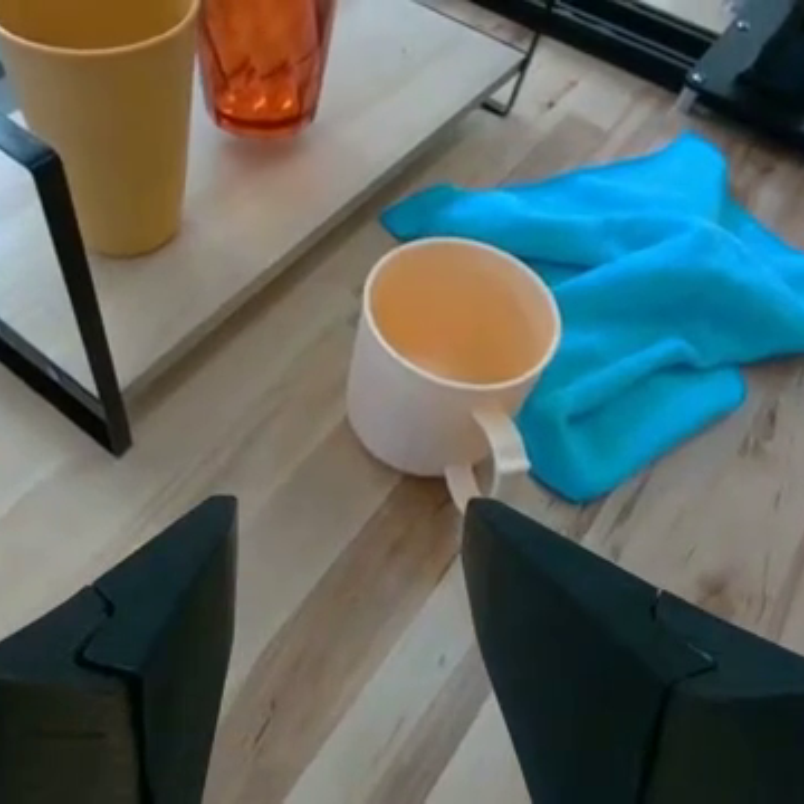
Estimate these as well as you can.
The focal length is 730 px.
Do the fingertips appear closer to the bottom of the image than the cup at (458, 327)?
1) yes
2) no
1
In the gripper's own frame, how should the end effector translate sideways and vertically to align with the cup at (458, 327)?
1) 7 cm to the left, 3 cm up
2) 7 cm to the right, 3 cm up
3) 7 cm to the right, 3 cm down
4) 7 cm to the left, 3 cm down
3
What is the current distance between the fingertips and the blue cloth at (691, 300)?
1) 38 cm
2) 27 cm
1
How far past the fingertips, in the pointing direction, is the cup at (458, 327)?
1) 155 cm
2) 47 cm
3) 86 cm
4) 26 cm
4
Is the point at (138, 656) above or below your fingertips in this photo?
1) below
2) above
1
